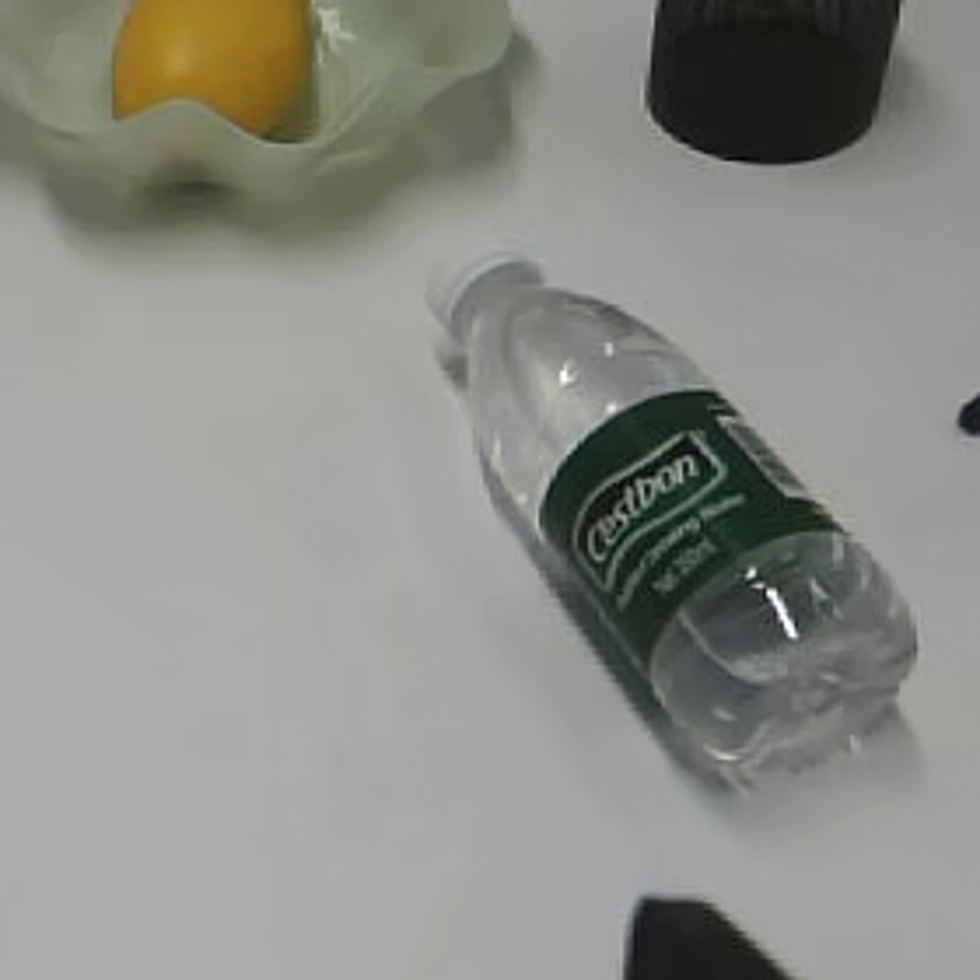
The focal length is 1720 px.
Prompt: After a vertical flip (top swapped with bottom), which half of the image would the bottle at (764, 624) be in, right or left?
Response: right

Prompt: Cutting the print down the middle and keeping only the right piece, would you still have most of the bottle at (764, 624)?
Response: yes

